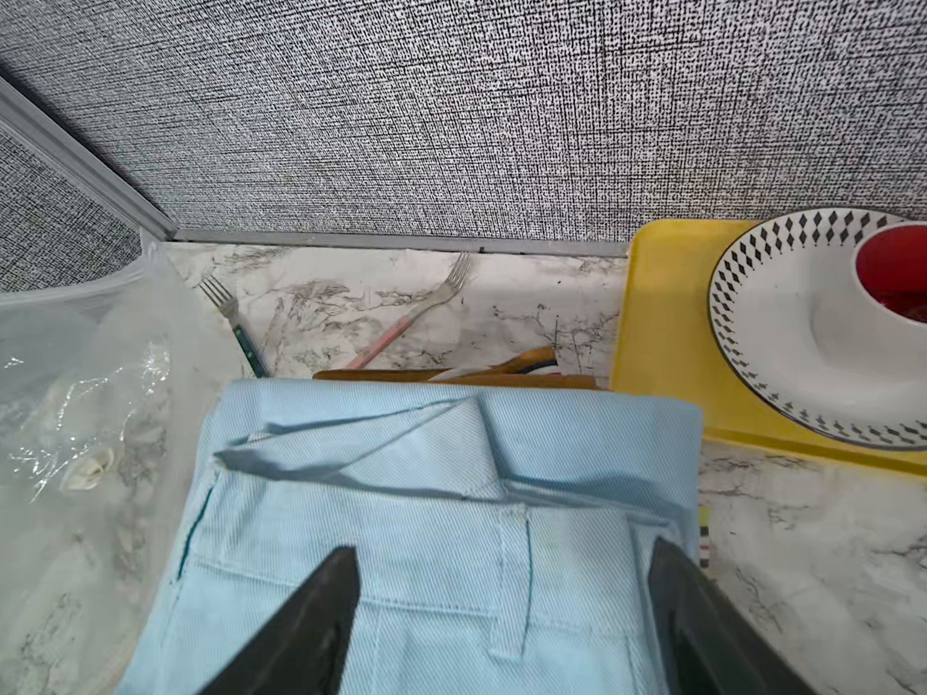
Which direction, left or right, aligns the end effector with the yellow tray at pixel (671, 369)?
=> right
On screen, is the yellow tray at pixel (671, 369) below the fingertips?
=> no
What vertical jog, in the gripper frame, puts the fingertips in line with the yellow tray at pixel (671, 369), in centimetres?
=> down: 10.9
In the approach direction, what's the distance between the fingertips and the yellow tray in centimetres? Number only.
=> 26.7
